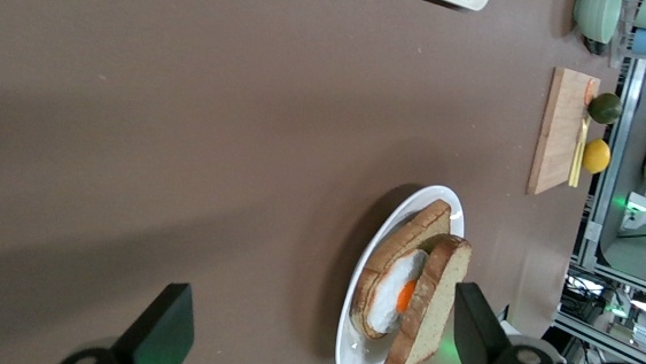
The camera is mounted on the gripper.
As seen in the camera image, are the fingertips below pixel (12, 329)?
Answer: No.
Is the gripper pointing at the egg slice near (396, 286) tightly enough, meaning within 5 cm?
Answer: No
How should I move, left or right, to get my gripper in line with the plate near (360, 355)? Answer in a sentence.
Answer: Relative to the gripper, the plate near (360, 355) is on the right.
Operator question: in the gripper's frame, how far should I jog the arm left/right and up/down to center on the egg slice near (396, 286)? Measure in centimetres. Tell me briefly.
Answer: Go 5.2 cm right and 11.7 cm down.
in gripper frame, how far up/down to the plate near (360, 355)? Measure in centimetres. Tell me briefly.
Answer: It's 19.6 cm down in the gripper's frame.
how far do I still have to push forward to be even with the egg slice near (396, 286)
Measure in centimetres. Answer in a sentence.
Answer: The forward offset of the egg slice near (396, 286) from the gripper's fingertips along the gripper's axis is 25.6 cm.
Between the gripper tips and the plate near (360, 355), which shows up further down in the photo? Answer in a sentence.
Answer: In the photo, the plate near (360, 355) appears further down.
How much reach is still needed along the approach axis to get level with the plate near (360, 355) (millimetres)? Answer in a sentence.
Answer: Depth-wise, along the approach, the plate near (360, 355) lies in front of the fingers by 267 mm.
